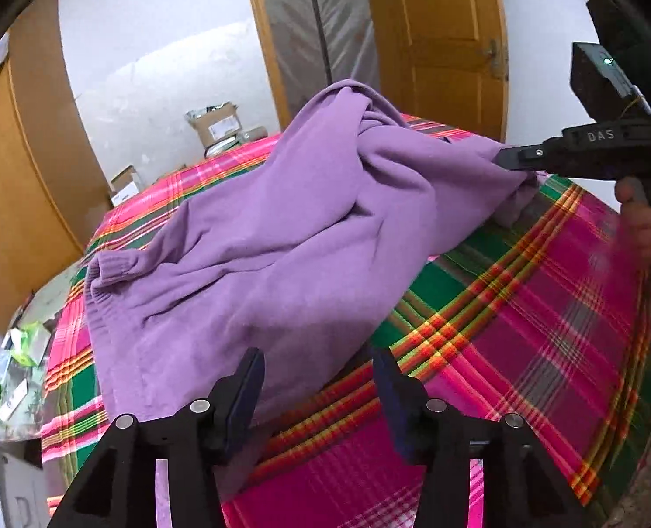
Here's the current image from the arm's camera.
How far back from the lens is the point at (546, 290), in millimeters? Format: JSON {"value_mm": 160}
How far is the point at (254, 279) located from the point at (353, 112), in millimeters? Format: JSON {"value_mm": 170}
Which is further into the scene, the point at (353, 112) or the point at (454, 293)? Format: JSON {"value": "point at (353, 112)"}
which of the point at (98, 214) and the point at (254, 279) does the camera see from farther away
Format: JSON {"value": "point at (98, 214)"}
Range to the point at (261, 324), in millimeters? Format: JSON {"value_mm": 167}
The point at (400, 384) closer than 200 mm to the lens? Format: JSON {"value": true}
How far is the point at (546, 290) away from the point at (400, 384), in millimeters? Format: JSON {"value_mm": 168}
